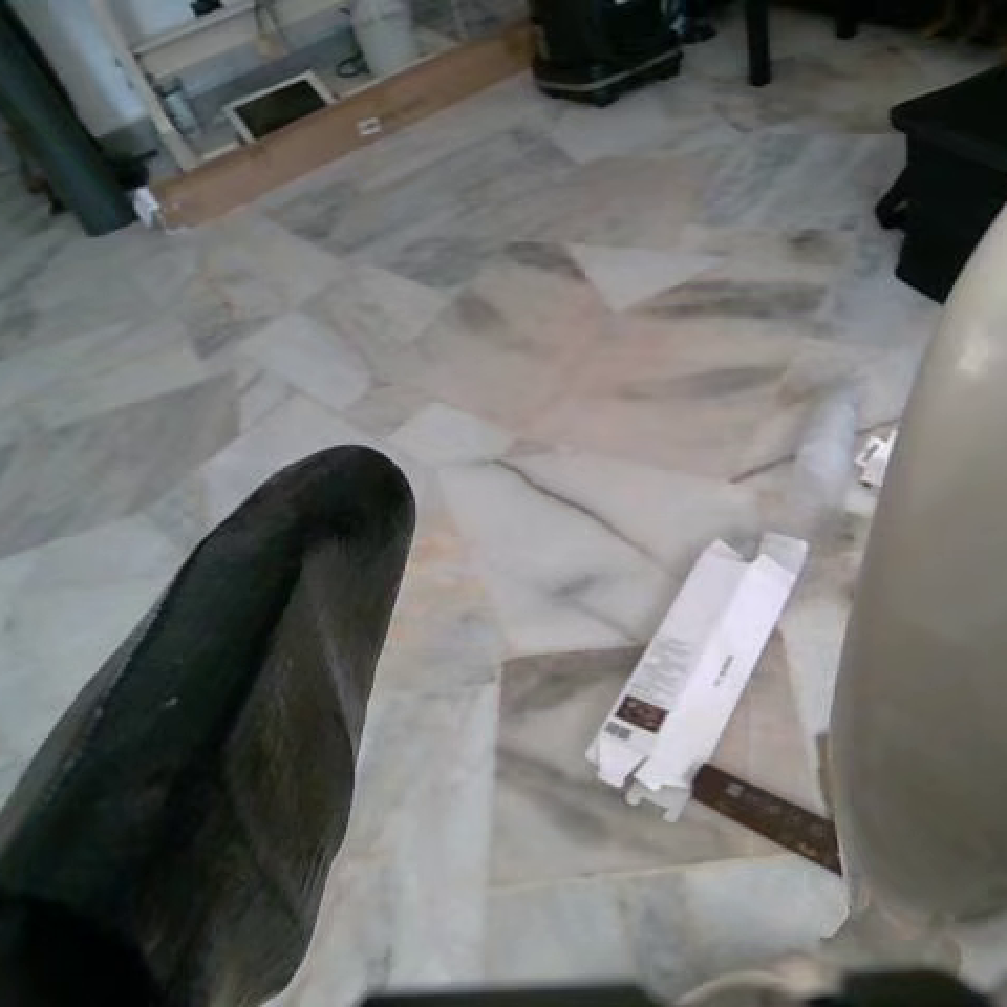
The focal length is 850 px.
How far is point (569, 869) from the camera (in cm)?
79.0
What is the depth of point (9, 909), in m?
0.067
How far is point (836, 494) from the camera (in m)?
1.021
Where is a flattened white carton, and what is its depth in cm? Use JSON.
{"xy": [703, 663], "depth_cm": 86.3}
